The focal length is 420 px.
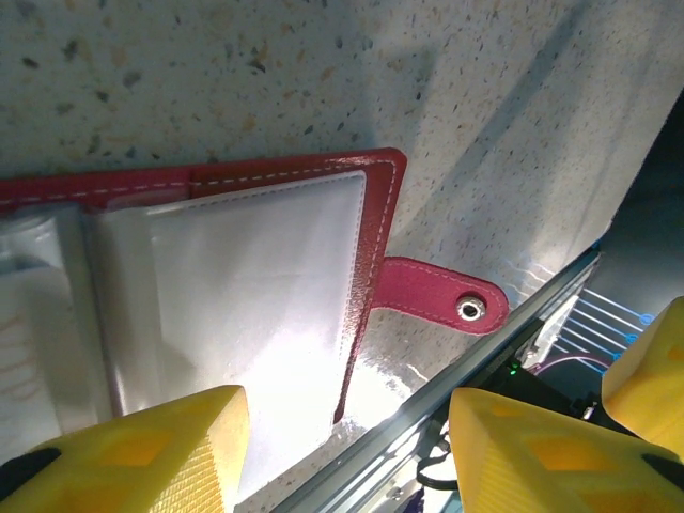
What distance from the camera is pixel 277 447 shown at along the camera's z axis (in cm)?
13.6

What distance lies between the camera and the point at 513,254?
0.259 meters

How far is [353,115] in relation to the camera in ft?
0.330

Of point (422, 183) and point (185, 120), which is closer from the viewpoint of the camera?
point (185, 120)

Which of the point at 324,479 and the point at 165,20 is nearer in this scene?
the point at 165,20

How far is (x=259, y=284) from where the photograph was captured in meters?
0.090

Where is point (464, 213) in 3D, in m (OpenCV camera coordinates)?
(0.052, -0.018, 0.175)

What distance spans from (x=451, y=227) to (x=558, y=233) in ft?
0.636

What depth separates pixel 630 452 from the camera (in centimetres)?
6.1

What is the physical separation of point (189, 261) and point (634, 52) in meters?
0.287

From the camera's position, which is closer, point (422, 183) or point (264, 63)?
point (264, 63)

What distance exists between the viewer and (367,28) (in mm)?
91

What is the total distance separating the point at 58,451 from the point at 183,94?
2.35 inches

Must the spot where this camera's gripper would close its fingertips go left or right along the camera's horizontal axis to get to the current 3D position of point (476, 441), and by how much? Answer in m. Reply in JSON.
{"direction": "right", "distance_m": 0.023}

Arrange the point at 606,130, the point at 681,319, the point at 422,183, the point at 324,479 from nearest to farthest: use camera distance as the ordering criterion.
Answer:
1. the point at 681,319
2. the point at 422,183
3. the point at 324,479
4. the point at 606,130

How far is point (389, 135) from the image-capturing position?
11.4 centimetres

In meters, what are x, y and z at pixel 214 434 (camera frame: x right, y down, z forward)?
(-0.022, 0.031, 0.072)

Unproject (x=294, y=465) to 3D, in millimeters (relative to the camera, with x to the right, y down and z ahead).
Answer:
(-20, 86, 170)

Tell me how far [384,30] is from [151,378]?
9.0 cm

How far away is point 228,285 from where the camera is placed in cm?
8.4

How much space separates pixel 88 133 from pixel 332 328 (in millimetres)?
80

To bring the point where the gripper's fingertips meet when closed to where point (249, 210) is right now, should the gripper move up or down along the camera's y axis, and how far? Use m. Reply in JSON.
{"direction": "up", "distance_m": 0.043}

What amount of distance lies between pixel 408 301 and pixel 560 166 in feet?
0.528

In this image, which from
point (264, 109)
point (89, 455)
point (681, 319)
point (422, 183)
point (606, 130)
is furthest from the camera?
point (606, 130)

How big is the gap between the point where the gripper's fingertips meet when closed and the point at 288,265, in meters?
0.035

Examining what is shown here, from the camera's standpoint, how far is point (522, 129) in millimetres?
177

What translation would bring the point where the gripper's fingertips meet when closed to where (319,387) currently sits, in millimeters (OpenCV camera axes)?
(-9, 8, 41)
